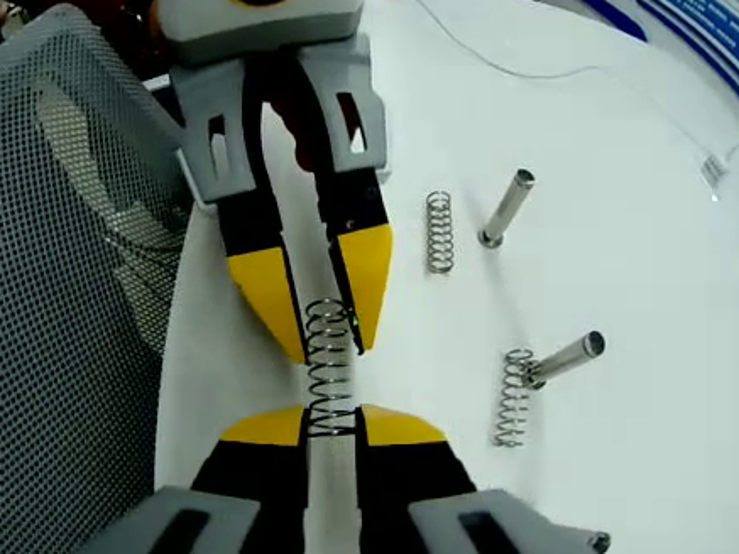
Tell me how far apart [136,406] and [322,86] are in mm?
202

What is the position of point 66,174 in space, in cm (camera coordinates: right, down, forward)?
(-16.4, -5.2, 13.6)

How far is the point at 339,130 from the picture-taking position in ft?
0.41

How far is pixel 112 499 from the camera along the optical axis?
138 mm

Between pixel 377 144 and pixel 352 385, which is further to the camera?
pixel 352 385

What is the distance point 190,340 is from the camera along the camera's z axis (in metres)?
0.17

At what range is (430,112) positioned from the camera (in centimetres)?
27.9

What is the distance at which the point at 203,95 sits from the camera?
0.371 ft

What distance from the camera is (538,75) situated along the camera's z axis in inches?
13.42

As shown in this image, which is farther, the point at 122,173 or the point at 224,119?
the point at 122,173

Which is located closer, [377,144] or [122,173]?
[377,144]

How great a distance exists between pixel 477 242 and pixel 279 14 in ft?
0.56

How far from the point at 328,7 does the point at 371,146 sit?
0.183ft

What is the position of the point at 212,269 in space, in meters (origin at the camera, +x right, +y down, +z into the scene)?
(-0.091, -0.003, 0.194)

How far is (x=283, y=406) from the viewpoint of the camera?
163 millimetres

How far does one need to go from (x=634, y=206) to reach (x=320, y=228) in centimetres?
27.6

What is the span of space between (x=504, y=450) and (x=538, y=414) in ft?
0.09

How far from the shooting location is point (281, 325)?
0.12 meters

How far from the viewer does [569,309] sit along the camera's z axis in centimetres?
20.1

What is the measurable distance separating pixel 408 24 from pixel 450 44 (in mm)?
71

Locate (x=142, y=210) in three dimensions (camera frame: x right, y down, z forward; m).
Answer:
(-0.146, -0.041, 0.194)
